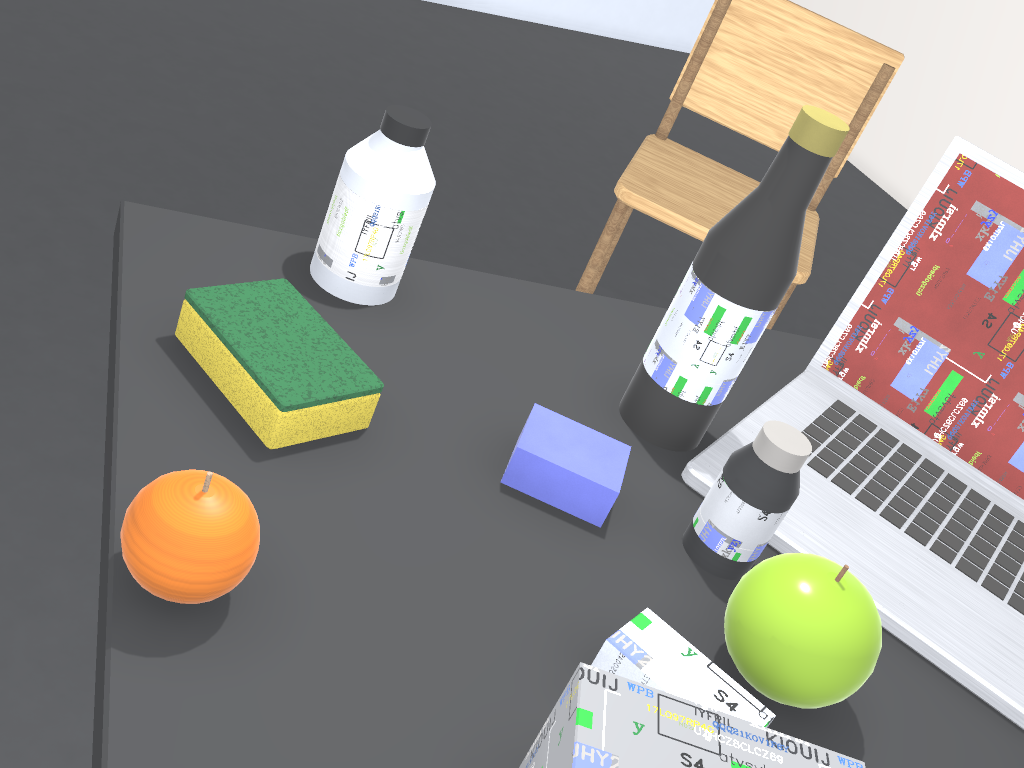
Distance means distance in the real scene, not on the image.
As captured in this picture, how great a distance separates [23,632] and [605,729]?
1.39 metres

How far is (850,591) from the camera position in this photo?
609 millimetres

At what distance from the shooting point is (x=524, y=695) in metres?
0.57

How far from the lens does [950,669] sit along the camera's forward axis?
27.73 inches

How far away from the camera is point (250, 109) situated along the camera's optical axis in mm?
3221

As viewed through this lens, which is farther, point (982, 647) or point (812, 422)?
point (812, 422)

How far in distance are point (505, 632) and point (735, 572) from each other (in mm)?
166

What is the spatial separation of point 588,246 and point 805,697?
2750mm

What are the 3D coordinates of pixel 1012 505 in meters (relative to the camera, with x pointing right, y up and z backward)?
(0.364, -0.088, -0.879)

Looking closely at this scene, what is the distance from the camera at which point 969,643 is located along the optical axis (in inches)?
28.36

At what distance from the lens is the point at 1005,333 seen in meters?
0.86

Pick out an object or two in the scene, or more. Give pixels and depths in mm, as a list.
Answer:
- block (567,465): 689 mm

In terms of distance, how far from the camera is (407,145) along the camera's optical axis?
2.471 feet

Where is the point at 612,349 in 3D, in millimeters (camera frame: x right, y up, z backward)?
(73, 25, -876)

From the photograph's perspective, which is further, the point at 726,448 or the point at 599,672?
the point at 726,448

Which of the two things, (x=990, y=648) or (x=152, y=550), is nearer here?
(x=152, y=550)

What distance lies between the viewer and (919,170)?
14.921 ft

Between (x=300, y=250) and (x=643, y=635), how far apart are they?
38.1cm
